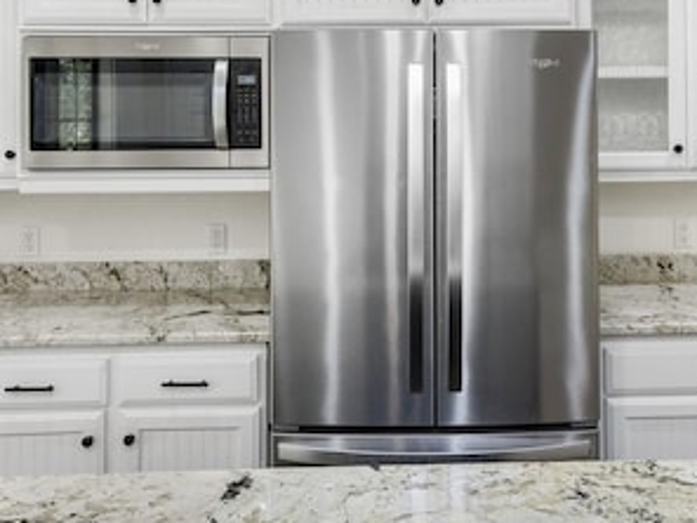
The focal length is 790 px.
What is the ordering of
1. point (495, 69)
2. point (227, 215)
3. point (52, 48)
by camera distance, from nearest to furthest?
point (495, 69) < point (52, 48) < point (227, 215)

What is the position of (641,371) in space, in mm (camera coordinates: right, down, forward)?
(893, 330, 2365)

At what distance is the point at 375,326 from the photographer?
2277mm

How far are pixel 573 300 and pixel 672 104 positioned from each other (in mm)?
847

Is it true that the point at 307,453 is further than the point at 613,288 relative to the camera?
No

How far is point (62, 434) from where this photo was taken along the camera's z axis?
249cm

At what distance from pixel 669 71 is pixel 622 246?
0.73 metres

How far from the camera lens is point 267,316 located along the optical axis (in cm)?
257

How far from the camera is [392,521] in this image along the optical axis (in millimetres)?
1129

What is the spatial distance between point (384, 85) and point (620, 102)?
3.11 feet

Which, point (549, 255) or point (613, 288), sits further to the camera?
point (613, 288)

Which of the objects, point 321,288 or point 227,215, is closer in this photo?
point 321,288

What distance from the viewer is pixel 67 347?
247 cm

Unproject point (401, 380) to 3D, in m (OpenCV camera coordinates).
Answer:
(0.16, 0.33, 2.28)

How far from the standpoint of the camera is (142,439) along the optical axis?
2.48 meters

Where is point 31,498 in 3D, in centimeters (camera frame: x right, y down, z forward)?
(-45, 34, 126)

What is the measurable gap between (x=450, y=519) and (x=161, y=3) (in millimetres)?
2002

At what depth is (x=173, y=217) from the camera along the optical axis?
121 inches

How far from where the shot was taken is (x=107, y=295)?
10.00 ft

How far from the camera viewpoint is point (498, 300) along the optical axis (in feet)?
7.35

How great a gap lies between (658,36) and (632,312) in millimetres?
966

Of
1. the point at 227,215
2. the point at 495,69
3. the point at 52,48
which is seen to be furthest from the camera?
the point at 227,215

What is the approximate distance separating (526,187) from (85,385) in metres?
1.41
